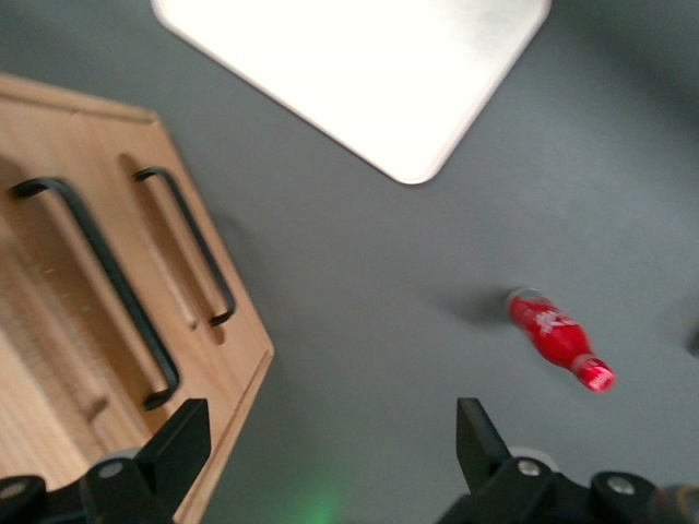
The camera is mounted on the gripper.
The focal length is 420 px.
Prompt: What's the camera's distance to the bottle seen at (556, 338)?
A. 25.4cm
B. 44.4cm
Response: B. 44.4cm

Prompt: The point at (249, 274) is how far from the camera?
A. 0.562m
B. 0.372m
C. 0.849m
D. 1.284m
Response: A. 0.562m

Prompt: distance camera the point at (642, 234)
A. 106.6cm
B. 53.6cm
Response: B. 53.6cm

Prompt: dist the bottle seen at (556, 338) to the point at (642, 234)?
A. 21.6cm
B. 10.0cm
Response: A. 21.6cm

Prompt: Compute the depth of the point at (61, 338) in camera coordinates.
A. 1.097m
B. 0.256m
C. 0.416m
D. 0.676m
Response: B. 0.256m

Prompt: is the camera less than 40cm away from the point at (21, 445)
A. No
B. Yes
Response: B. Yes

